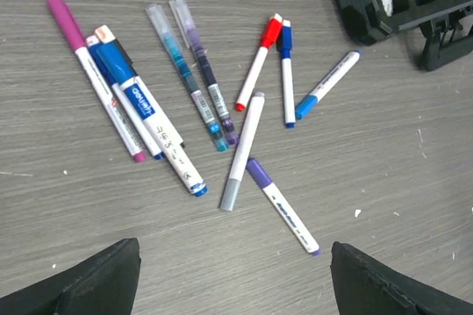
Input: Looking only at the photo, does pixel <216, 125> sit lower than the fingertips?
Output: No.
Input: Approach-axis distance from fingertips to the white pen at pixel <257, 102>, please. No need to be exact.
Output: 23 centimeters ahead.
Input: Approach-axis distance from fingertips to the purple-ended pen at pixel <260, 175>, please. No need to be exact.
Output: 18 centimeters ahead.
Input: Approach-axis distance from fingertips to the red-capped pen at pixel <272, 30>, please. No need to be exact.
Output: 29 centimeters ahead.
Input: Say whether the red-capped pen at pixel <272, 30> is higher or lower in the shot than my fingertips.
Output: In the shot, the red-capped pen at pixel <272, 30> appears higher than the fingertips.
